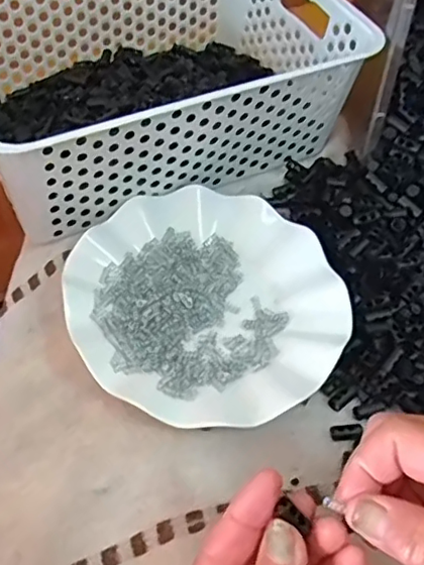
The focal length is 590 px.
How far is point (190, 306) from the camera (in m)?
0.398
